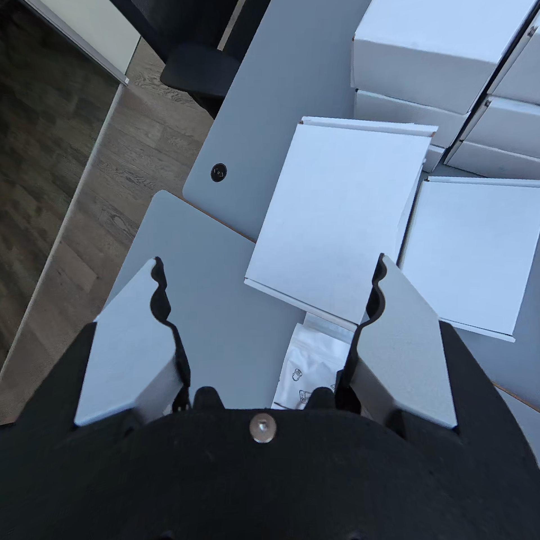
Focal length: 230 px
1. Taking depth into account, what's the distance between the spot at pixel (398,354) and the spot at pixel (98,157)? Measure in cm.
233.3
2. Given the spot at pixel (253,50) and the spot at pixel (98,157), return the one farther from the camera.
spot at pixel (98,157)
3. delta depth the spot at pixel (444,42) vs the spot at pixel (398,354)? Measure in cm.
9.2
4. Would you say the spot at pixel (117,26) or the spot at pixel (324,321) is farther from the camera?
spot at pixel (117,26)
